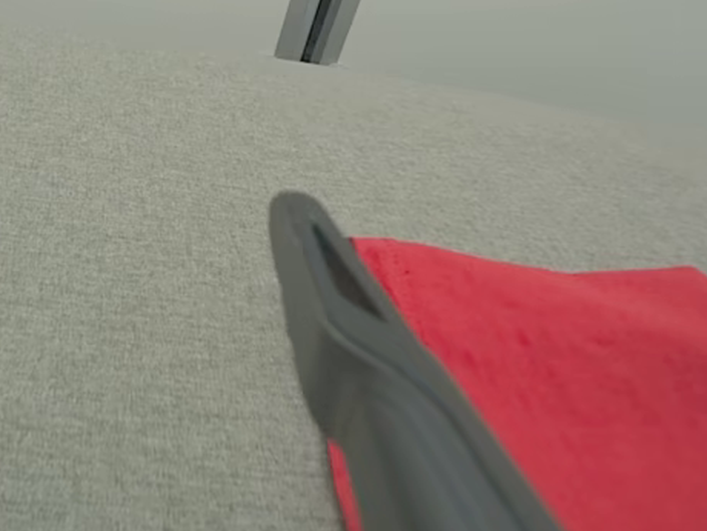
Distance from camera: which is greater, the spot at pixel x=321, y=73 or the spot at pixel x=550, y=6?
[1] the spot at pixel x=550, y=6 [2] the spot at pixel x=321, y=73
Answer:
1
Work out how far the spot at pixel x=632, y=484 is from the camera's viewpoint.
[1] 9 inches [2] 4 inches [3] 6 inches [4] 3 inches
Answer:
1
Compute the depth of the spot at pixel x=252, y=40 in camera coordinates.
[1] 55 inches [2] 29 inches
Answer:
2
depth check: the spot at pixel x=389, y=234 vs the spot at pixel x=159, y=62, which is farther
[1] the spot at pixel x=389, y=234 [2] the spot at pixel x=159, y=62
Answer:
2
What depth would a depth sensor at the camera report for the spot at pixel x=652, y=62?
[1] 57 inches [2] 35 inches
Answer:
2
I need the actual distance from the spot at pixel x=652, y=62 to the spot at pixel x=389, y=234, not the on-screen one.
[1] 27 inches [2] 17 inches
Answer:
1
